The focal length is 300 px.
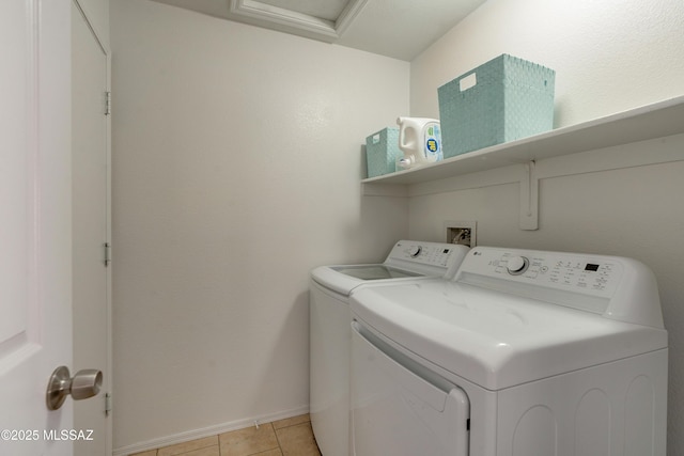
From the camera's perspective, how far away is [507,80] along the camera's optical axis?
3.50ft

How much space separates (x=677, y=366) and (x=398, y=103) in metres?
1.91

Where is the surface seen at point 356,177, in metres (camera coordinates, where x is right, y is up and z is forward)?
(0.10, 0.34, 2.04)

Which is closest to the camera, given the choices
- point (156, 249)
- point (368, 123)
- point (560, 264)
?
point (560, 264)

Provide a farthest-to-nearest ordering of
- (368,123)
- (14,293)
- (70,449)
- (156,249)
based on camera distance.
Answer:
(368,123) → (156,249) → (70,449) → (14,293)

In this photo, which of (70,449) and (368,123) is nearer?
(70,449)

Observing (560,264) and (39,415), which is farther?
(560,264)

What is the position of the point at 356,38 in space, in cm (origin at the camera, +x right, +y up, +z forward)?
(9, 119, 191)

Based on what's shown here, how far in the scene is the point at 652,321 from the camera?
0.80 meters

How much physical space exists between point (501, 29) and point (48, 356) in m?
2.02

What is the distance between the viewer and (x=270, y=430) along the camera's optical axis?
175 centimetres

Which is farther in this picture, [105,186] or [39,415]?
[105,186]

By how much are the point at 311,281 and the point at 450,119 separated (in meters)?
1.09

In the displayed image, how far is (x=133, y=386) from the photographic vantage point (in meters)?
1.59

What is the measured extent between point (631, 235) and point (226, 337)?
6.23ft

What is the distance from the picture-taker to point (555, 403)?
646 millimetres

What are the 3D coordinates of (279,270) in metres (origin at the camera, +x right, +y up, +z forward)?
(-0.38, -0.26, 1.85)

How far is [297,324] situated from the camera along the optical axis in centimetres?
190

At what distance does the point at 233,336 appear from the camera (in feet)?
5.79

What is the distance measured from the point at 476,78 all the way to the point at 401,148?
522 millimetres

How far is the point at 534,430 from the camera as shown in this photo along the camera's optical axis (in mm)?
623

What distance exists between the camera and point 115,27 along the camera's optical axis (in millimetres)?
1529

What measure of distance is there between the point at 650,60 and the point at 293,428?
2.29m
